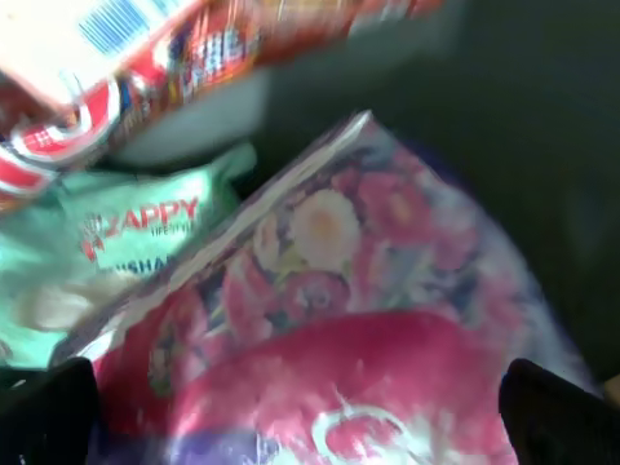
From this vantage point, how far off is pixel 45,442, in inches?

3.1 inches.

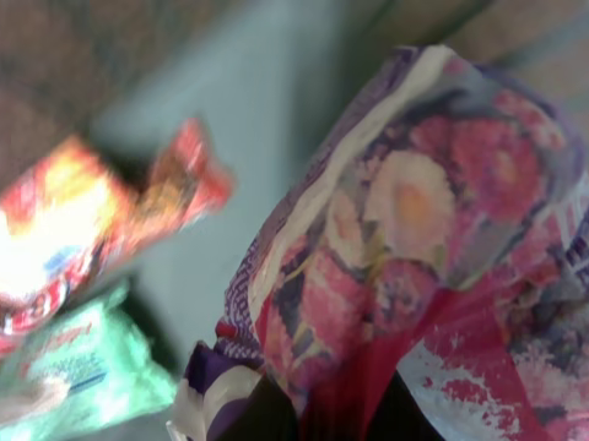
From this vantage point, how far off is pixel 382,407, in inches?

2.4 inches.

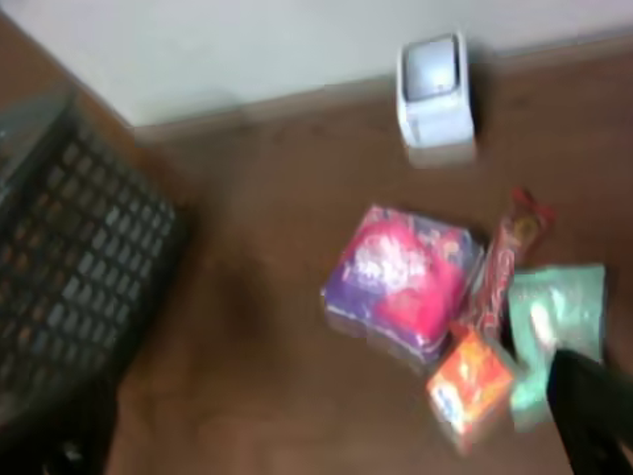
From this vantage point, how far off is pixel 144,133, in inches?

39.1 inches.

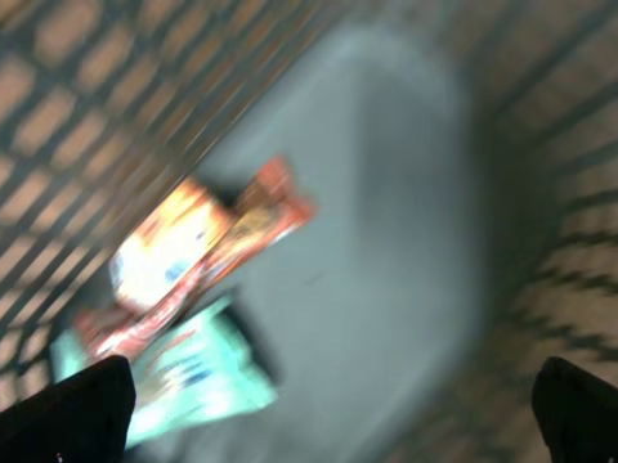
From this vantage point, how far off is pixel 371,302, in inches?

12.1 inches.

